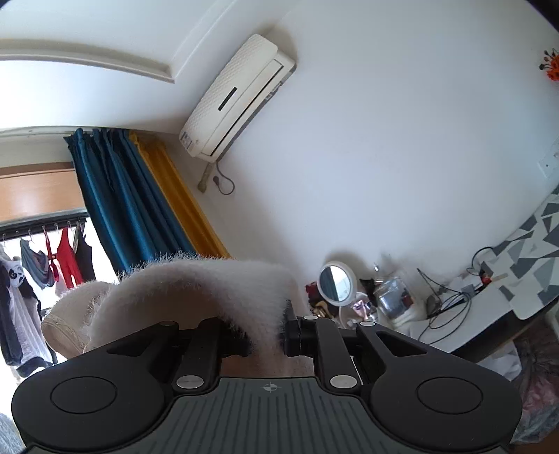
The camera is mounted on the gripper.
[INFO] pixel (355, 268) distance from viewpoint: 1.24 metres.
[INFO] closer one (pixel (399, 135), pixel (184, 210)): Pixel (399, 135).
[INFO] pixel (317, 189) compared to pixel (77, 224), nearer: Pixel (317, 189).
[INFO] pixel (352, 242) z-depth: 1.24 metres.
